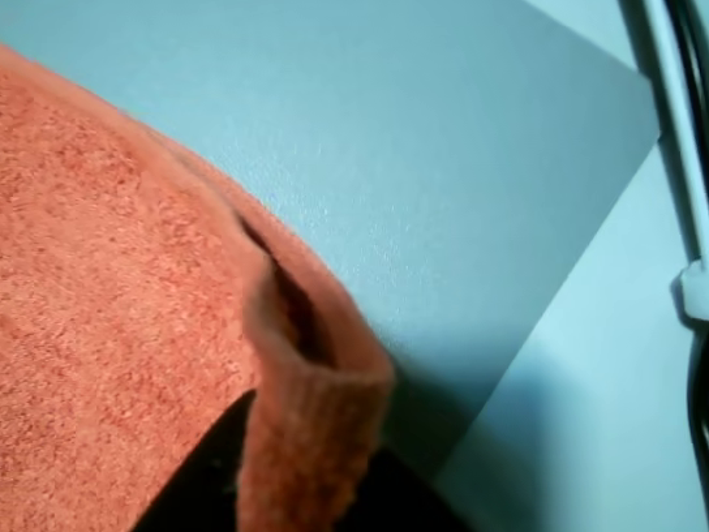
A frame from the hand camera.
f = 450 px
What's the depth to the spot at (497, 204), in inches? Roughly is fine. Approximately 5 inches.
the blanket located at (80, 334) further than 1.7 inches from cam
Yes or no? Yes.
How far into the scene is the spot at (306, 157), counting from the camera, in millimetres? Approximately 119 millimetres.
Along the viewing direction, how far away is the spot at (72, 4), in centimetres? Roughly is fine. Approximately 12 centimetres.
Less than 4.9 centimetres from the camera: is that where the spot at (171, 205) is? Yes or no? No.
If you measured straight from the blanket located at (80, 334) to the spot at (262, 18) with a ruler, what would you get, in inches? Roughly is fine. Approximately 4 inches.
